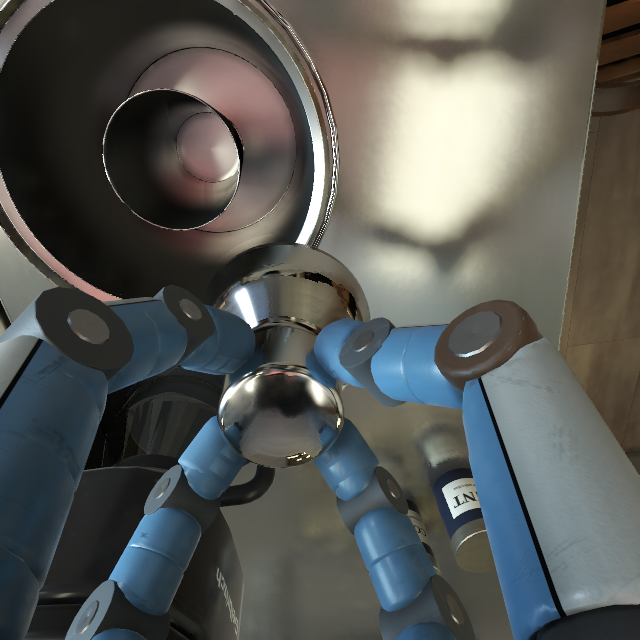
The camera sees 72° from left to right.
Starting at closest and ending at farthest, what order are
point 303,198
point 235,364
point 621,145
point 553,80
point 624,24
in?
1. point 235,364
2. point 303,198
3. point 553,80
4. point 624,24
5. point 621,145

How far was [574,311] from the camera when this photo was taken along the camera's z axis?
1549 millimetres

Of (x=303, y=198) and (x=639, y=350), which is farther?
(x=639, y=350)

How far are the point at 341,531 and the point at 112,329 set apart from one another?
62.3cm

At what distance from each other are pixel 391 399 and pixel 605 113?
1.208 meters

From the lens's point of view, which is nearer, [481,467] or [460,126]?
[481,467]

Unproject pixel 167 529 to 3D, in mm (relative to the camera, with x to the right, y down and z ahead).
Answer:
(-50, 69, 145)

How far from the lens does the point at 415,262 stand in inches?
18.34

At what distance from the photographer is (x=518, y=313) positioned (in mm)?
90

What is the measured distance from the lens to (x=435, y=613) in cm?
13.0

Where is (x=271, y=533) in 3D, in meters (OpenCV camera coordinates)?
(-0.069, 0.305, 0.627)

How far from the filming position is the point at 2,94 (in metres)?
0.233

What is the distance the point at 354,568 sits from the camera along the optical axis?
66.9 centimetres

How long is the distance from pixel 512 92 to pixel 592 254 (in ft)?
4.223

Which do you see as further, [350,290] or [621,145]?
[621,145]

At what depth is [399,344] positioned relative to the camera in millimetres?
114

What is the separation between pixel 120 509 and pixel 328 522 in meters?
0.419

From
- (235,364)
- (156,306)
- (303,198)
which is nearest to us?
(156,306)

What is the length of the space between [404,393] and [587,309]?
170.5cm

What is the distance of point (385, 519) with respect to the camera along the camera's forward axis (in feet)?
0.501

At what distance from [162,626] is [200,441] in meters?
0.057

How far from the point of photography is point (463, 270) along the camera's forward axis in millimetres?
473

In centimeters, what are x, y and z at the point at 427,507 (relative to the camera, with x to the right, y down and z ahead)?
(15.3, 26.6, 62.3)
